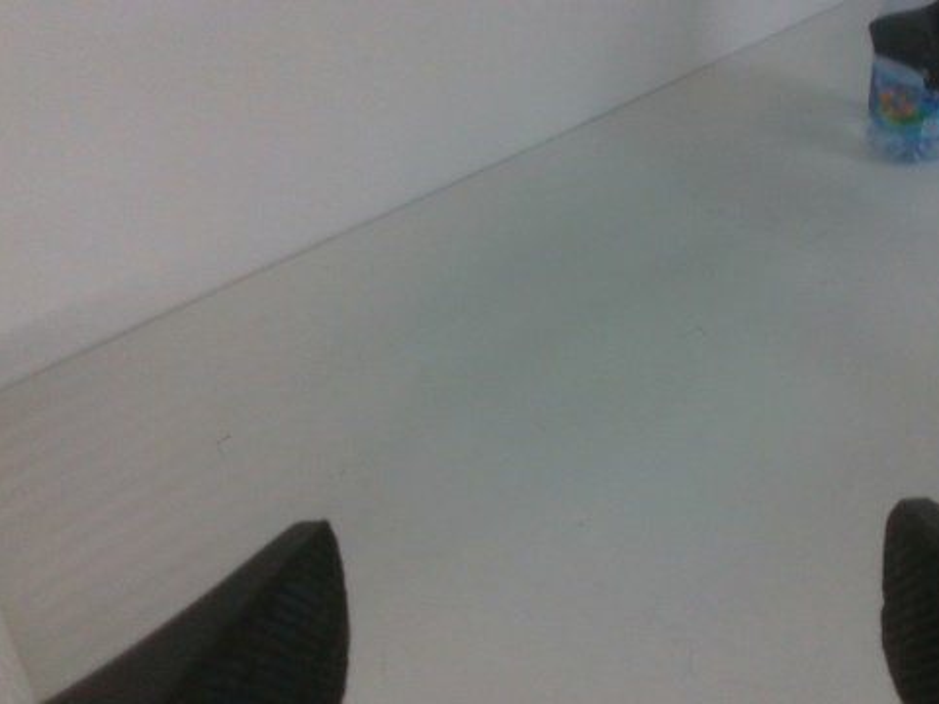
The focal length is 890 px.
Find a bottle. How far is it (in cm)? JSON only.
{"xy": [916, 128], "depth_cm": 60.0}
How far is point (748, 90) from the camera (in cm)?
68.8
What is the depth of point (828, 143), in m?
0.635
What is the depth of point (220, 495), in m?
0.481
